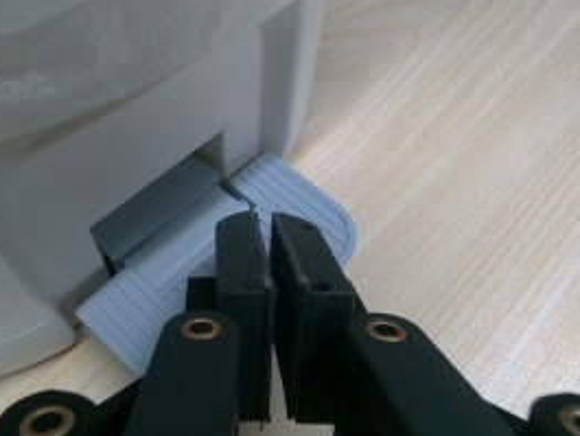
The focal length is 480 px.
Measured point to point, point 399,123 and the ribbed grey pedal @ 305,202 are 60mm apart.
The depth of point 174,274 is 114mm.
Measured from the camera, the ribbed grey pedal @ 305,202 is 131mm away.
The nearer to the camera, of point 58,320 and point 399,123, is point 58,320.
Relative to point 373,395, point 557,310 is further back by 71mm.
The photo places point 305,406 at a depth of 77mm.
From point 305,406 to point 58,320 it is 58mm.
